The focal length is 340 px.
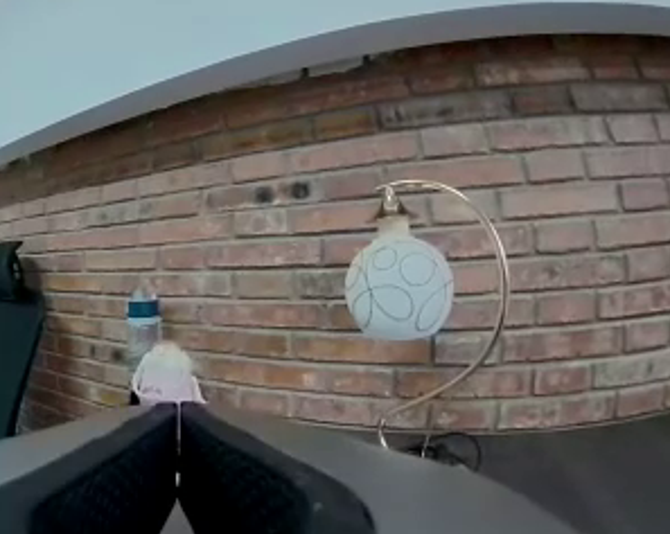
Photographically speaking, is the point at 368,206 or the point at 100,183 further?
the point at 100,183

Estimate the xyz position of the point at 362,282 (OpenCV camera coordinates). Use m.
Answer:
(0.032, 0.018, 0.419)

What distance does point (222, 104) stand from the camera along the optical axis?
0.64 metres

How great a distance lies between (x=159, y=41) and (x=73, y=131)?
1.110 ft

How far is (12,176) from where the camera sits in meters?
0.72

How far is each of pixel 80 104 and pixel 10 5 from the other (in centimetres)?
68.9

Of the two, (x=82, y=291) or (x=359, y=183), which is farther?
(x=82, y=291)

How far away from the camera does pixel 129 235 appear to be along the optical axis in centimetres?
67.6

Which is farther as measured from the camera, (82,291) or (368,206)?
(82,291)

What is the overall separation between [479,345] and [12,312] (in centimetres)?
103.1

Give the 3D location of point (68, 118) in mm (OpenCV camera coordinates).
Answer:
(-565, -339, 549)

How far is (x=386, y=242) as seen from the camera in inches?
16.82

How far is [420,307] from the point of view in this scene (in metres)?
0.40

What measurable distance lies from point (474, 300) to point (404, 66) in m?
0.43

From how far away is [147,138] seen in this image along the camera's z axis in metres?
0.66

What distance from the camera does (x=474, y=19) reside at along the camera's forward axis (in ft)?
1.62

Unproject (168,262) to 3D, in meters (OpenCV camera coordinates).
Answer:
(-0.348, -0.005, 0.666)

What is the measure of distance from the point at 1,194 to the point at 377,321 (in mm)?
1191

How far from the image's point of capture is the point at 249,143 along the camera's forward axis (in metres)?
0.64

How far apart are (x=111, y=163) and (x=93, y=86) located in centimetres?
20.4

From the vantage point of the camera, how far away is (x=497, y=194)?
23.69 inches
